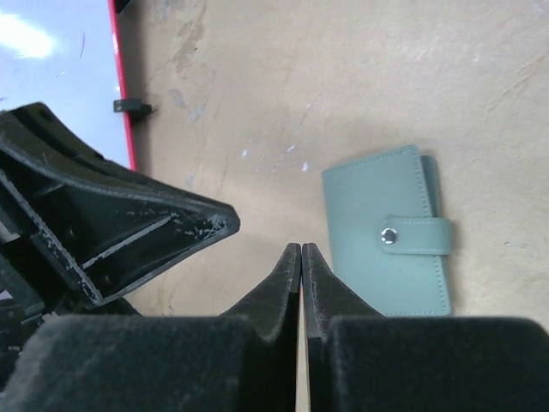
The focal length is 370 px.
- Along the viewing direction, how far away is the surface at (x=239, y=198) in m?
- around 0.345 meters
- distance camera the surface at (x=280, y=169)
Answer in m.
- around 0.312 meters
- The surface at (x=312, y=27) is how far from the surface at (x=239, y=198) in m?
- around 0.156 meters
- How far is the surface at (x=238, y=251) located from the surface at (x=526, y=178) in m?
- around 0.235 meters
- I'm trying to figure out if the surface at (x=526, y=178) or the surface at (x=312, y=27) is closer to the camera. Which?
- the surface at (x=526, y=178)
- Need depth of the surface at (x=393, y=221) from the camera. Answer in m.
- around 0.225 meters
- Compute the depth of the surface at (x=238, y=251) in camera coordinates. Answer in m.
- around 0.344 meters
